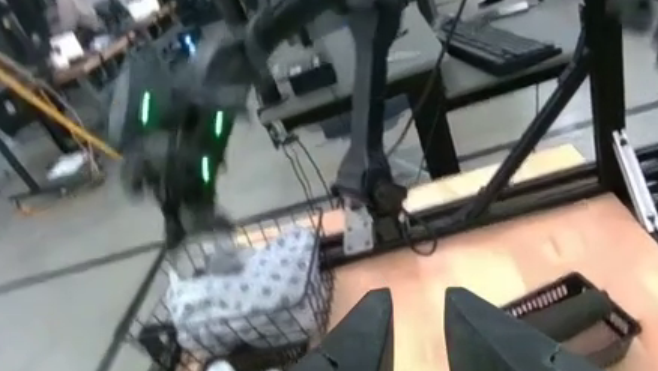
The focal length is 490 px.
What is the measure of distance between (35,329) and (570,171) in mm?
2833

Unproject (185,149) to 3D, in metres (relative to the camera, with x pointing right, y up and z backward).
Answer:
(-0.161, 0.040, -0.574)

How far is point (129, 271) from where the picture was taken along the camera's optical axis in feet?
9.430

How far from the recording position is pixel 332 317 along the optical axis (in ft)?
2.384

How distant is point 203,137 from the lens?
57.8 centimetres

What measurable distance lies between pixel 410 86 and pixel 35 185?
4326 mm

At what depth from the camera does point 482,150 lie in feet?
8.427

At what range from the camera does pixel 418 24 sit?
54.05 inches

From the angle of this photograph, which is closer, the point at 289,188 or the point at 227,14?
the point at 227,14

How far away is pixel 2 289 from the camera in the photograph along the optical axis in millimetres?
3262

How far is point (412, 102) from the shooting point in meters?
1.140

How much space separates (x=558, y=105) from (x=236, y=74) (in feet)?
1.467

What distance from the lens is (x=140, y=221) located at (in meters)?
3.426

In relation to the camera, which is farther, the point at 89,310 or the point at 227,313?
the point at 89,310

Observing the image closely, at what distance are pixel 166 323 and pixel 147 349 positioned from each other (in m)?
0.047

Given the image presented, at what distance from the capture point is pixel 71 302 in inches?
110.02

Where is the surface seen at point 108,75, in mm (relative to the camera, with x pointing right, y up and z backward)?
(-2118, 1052, -4998)

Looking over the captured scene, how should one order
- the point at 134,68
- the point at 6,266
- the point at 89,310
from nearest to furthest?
the point at 134,68, the point at 89,310, the point at 6,266

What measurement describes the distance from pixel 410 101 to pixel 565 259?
23.05 inches

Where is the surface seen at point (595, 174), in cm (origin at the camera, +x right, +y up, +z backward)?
(44.1, 1.8, -76.8)

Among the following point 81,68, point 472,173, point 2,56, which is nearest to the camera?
point 472,173

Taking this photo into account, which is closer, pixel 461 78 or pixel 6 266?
pixel 461 78

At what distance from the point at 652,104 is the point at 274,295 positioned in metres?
2.509
